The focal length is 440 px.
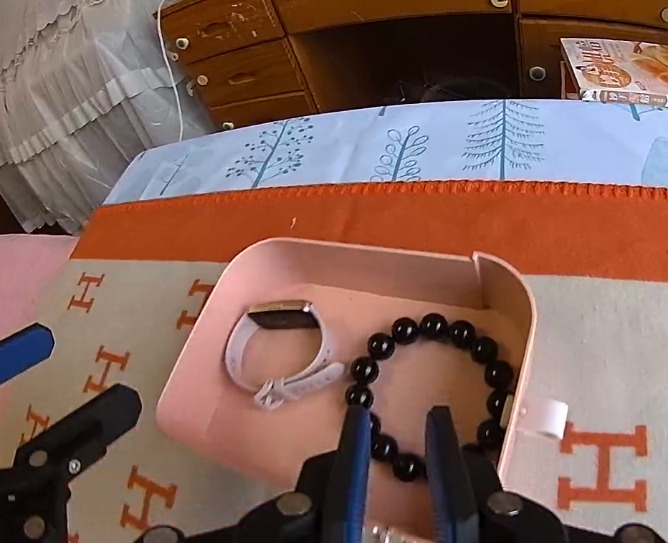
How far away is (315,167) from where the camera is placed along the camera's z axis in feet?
1.20

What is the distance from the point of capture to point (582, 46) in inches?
20.74

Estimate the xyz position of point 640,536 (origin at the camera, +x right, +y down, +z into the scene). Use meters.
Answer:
(0.052, 0.046, 0.052)

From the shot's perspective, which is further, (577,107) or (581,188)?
(577,107)

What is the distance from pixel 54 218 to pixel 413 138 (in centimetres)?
200.1

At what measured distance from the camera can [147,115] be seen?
43.63 inches

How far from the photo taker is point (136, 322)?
0.33 metres

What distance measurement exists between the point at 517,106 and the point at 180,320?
0.32 metres

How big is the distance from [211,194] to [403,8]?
621mm

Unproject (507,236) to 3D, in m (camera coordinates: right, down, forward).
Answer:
(0.107, -0.023, 0.256)

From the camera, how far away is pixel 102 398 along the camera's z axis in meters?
0.14

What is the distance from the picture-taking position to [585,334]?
203 millimetres

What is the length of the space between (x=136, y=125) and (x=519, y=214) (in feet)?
3.89

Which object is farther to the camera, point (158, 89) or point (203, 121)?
point (203, 121)

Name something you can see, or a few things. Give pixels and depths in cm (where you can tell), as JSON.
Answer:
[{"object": "pink tray", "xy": [366, 258], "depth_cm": 23.4}, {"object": "black bead bracelet", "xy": [431, 327]}, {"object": "white wristband watch", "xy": [287, 344], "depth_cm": 26.5}, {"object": "book", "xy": [646, 76], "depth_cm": 44.9}]

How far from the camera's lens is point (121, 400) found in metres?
0.14

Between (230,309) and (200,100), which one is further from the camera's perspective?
(200,100)

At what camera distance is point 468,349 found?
0.22m
